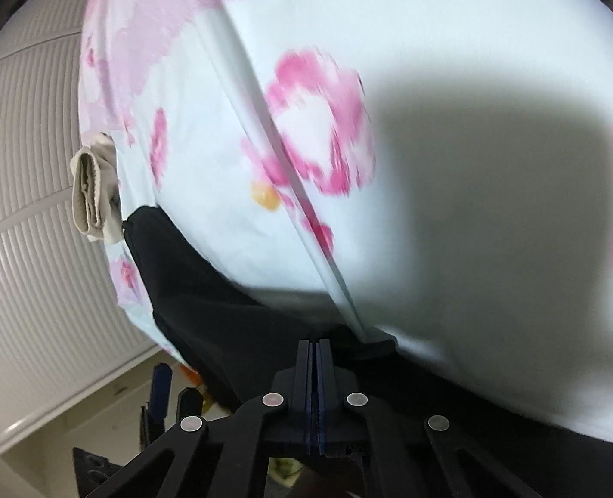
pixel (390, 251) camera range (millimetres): 113
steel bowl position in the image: Not visible.
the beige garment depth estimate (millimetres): 342
